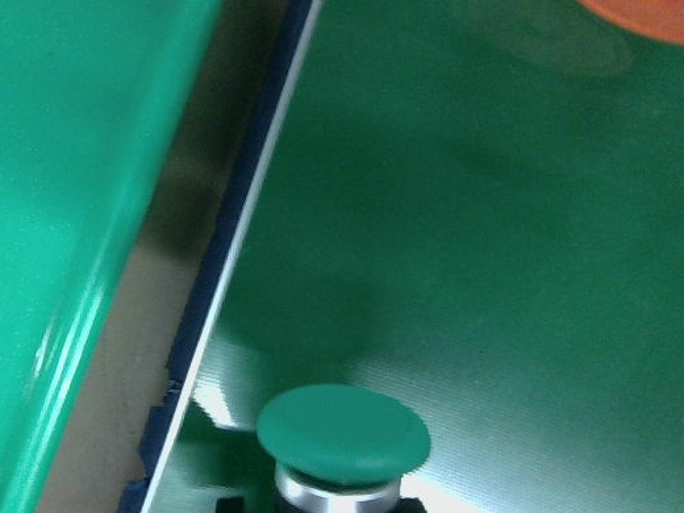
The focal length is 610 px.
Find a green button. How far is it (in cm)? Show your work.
Position in the image: (346, 436)
Endpoints: (260, 414), (427, 455)
Apparent span = sqrt((427 - 260)^2 + (455 - 414)^2) = 172 px
Actual span: about 4.2 cm
Depth = focal length * actual span / apparent span = 610 * 4.2 / 172 = 14.9 cm
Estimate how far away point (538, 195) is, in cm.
16.1
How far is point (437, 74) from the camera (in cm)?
15.3
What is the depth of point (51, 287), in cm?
22.4
